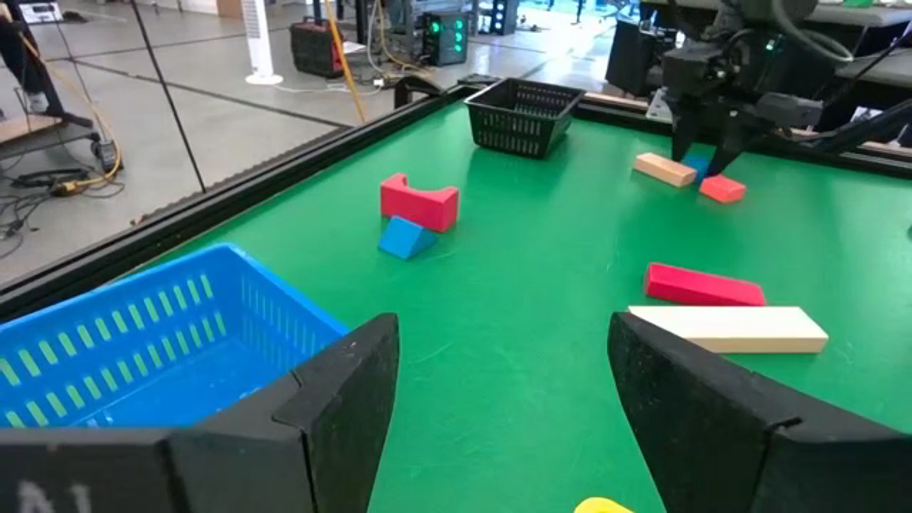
<question>how far in front of the tool tip is the blue wedge seen at [406, 238], along the approach</question>
<answer>9.5in more.</answer>
<question>Estimate the distance from the fingertips to the red arch block seen at [421, 200].</question>
<answer>Around 10.9in to the red arch block seen at [421, 200].</answer>
<question>The blue wedge seen at [406, 238], left of the hand or right of it?</question>
<answer>Left.</answer>
